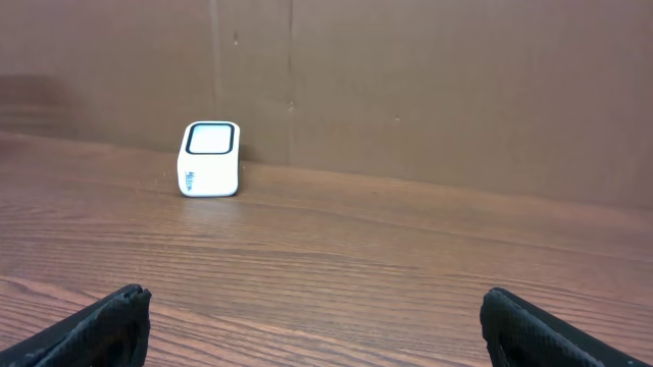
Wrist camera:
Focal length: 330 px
Along the viewing direction, how far away is the scanner at pixel (211, 160) (centimetres)? Tell me briefly. -> Approximately 51cm.
please estimate depth for the brown cardboard wall at pixel (429, 93)
Measure in centimetres. Tell me briefly. -> Roughly 55cm from the viewpoint.
What is the distance between pixel (337, 63) and pixel (170, 350), measured point to point (centimetres)? Tell me briefly. -> Estimated: 47cm.
distance from camera to pixel (170, 350) (centimetres)? Tell me briefly. -> The camera is 28cm from pixel (170, 350).
Quick one: depth of pixel (100, 176) (centimetres)? Tell me briefly. -> 56cm, roughly.
